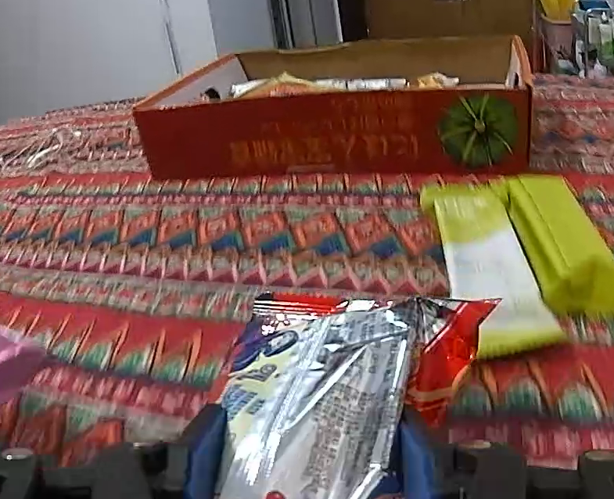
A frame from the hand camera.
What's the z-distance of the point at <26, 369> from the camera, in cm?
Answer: 20.9 cm
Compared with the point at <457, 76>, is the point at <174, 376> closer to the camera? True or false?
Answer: True
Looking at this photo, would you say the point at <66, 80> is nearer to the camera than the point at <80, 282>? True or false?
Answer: False
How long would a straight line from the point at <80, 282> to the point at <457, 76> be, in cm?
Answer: 43.9 cm
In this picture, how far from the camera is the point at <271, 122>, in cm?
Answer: 44.7 cm
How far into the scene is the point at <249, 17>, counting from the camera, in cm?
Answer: 324.5 cm
